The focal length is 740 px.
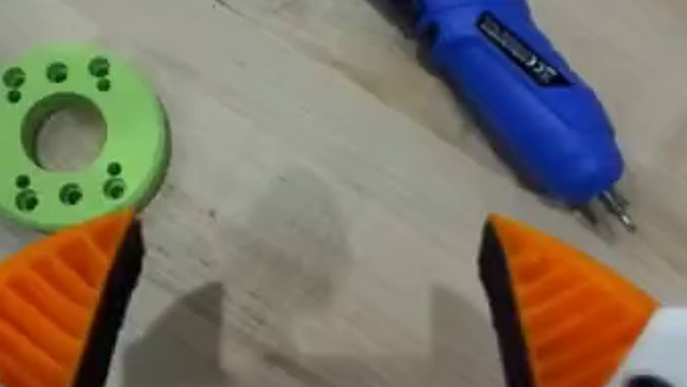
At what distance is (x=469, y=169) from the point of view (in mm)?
371

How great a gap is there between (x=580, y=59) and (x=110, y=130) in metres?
0.239

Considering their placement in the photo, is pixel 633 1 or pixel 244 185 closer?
pixel 244 185

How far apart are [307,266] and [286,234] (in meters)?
0.018

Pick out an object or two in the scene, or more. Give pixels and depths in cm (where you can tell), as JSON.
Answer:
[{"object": "bright green ring-shaped disc", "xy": [63, 136]}, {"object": "blue screwdriver", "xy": [471, 21], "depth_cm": 34.3}]

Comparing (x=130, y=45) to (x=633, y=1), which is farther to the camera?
(x=633, y=1)

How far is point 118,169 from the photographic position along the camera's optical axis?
332mm

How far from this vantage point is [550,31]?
0.394m

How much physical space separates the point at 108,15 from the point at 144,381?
17.8cm

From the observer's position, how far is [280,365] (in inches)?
13.28

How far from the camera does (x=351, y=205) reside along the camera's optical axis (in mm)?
358

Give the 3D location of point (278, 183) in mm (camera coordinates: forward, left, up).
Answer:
(355, 32, 5)

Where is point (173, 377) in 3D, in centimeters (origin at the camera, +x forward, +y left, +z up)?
(32.9, 7.7, -8.3)

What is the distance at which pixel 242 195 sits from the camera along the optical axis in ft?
1.152

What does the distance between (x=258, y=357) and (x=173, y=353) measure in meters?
0.039

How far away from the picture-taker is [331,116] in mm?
366

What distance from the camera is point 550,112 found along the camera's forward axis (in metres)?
0.338

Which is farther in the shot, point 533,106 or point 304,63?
point 304,63
